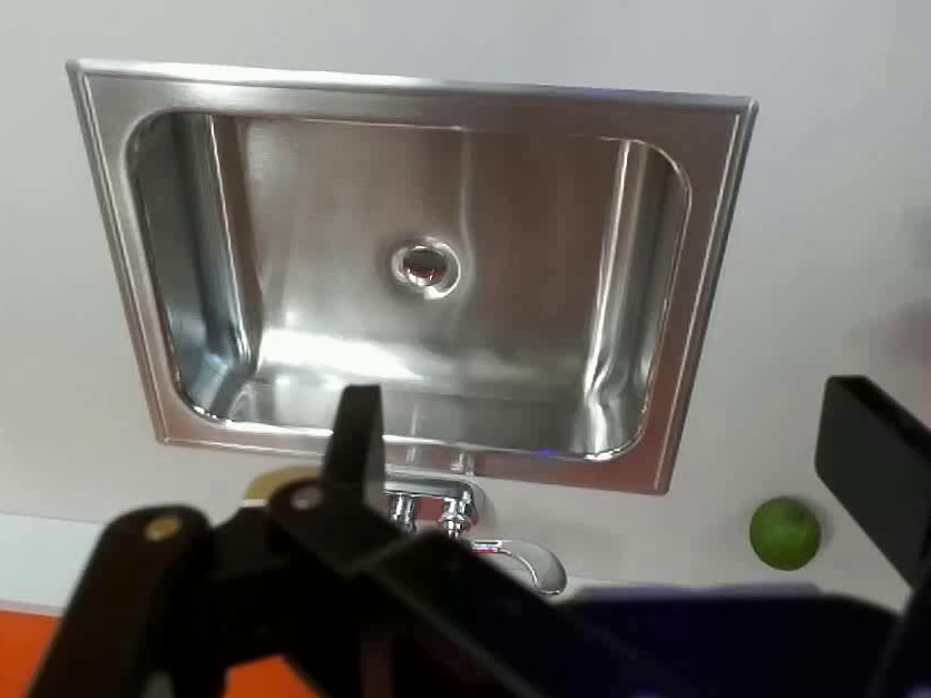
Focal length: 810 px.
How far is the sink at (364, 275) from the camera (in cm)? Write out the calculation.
Physical span ≈ 47.9 cm
Opposite edges: (114, 260), (710, 296)
Span in the image = √((710 - 114)² + (296 - 260)²) = 597 px
Depth = focal length · physical span / span in the image = 810 · 47.9 / 597 = 65.0 cm
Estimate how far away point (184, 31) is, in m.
0.560
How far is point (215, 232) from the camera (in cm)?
73.6
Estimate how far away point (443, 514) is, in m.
0.751
